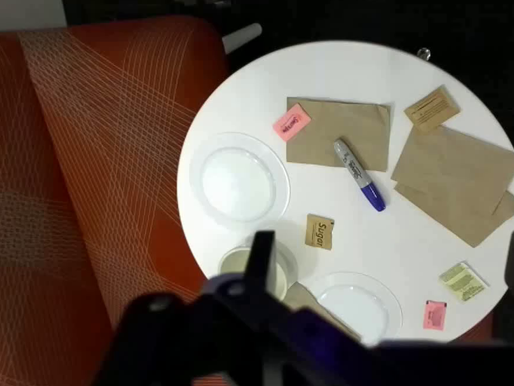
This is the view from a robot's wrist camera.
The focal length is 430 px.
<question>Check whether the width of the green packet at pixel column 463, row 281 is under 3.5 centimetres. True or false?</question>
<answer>False.</answer>
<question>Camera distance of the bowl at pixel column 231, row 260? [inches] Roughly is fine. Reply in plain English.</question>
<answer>In this image, the depth of the bowl at pixel column 231, row 260 is roughly 31 inches.</answer>
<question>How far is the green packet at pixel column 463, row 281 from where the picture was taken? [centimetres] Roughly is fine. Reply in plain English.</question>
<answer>The green packet at pixel column 463, row 281 is at a depth of 74 centimetres.</answer>
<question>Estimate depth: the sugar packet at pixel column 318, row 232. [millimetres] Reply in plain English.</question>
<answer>The camera is separated from the sugar packet at pixel column 318, row 232 by 757 millimetres.</answer>
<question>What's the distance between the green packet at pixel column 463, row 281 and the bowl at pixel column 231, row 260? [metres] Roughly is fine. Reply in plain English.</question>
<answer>Going straight from the green packet at pixel column 463, row 281 to the bowl at pixel column 231, row 260 covers 0.41 metres.</answer>
